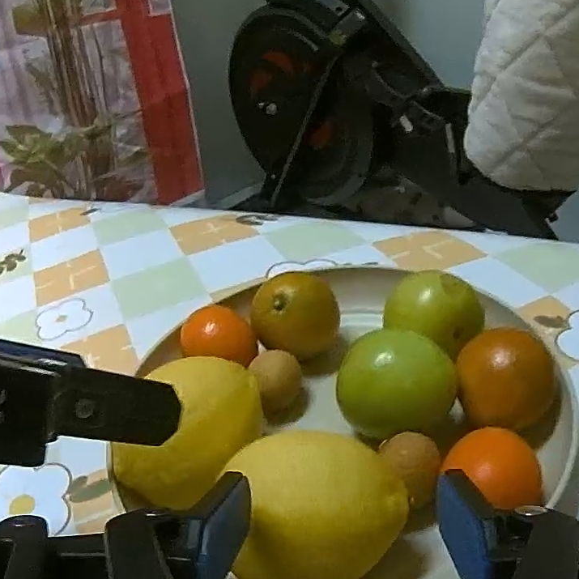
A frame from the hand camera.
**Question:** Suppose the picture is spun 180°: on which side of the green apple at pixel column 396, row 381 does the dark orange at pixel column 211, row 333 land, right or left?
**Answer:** right

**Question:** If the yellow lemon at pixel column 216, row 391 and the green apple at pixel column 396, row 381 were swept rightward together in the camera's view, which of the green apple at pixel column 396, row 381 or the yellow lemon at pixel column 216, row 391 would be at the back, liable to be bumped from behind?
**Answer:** the yellow lemon

